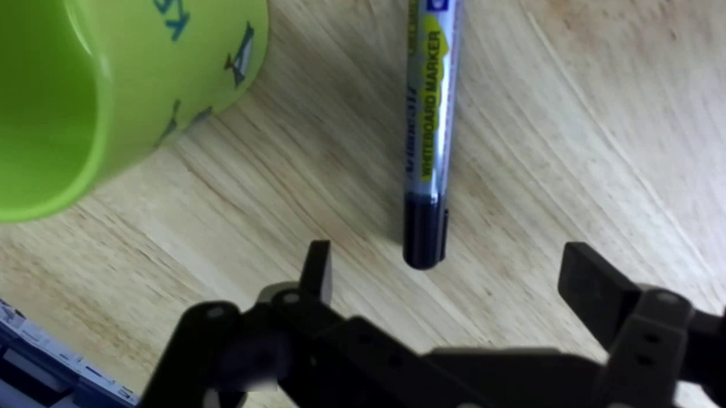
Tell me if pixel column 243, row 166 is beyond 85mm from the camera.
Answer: yep
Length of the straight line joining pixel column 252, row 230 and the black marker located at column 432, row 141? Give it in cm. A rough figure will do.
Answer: 10
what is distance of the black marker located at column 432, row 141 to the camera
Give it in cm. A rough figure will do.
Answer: 16
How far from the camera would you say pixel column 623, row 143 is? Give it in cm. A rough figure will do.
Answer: 17
